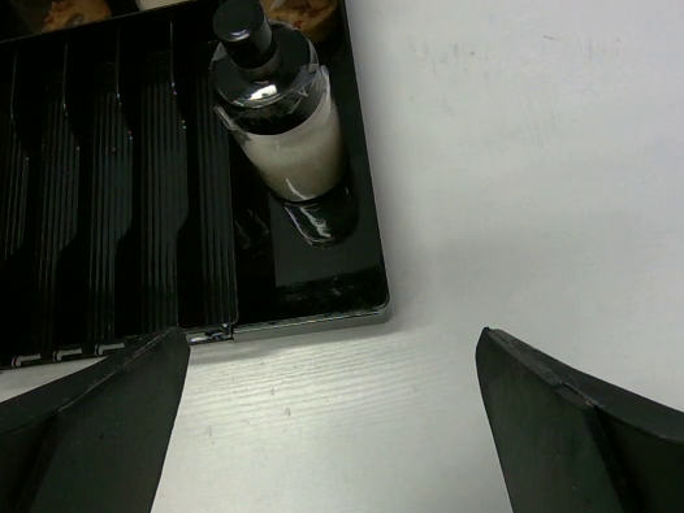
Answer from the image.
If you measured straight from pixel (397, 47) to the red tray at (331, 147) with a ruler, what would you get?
not found

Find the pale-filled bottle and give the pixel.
(278, 114)

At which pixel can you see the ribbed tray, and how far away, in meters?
(74, 218), 0.368m

